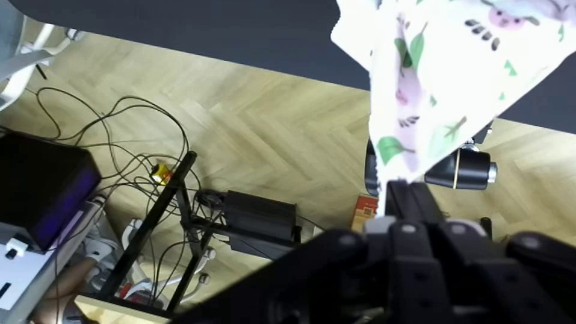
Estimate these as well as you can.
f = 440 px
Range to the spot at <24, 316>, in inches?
89.8 in
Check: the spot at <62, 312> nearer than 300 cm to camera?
Yes
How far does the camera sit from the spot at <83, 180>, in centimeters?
248.1 cm
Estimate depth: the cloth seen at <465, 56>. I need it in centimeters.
16.3 cm
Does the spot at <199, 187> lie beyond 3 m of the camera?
No
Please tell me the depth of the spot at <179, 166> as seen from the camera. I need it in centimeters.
216.3 cm
